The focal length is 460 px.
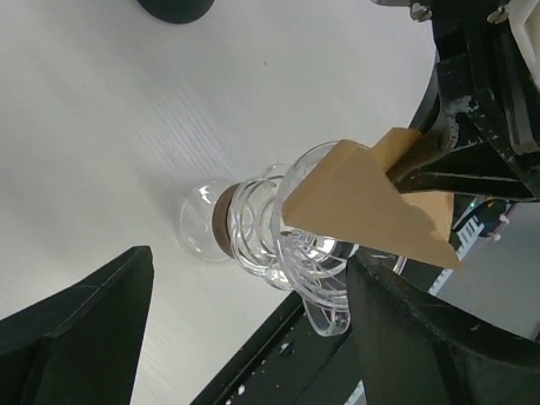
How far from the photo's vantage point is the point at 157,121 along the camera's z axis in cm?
44.5

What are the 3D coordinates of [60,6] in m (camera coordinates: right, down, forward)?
(-0.190, -0.178, 0.404)

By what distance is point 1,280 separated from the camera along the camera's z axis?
0.375 metres

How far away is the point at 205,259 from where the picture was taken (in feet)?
1.527

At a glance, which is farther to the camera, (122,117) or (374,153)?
(122,117)

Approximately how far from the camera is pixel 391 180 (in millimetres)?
233

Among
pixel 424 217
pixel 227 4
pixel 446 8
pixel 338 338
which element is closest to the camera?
pixel 446 8

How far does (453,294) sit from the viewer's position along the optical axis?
2.066ft

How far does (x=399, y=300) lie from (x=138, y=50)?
1.338ft

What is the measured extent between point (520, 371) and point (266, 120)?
1.517 ft

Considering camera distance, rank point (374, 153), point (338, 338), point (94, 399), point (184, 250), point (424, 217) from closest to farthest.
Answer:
point (94, 399)
point (374, 153)
point (424, 217)
point (184, 250)
point (338, 338)

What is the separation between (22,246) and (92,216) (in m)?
0.064

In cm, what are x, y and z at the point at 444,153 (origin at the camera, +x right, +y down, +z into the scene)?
(7.7, -2.2, 20.8)

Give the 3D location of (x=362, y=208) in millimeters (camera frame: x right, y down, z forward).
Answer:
(43, 3, 216)

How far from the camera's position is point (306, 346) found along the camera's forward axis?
0.516m

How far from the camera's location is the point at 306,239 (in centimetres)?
26.9

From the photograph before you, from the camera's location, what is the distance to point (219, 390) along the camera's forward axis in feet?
1.539

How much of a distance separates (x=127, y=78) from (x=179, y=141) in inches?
3.05

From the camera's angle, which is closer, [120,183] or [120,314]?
[120,314]

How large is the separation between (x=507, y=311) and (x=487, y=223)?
135 millimetres

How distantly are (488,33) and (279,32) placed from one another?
38.0 cm

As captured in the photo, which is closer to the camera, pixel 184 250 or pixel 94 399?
pixel 94 399

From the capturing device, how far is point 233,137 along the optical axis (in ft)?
1.588
